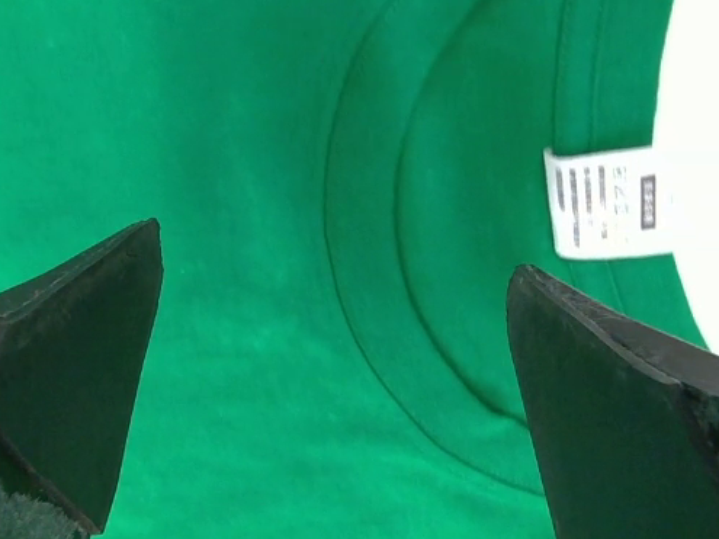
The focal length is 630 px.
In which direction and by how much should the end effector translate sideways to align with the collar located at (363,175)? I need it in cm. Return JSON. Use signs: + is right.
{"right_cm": 1.0}
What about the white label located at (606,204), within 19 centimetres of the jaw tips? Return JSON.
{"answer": true}
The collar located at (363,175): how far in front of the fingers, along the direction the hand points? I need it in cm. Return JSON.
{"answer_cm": 3.6}
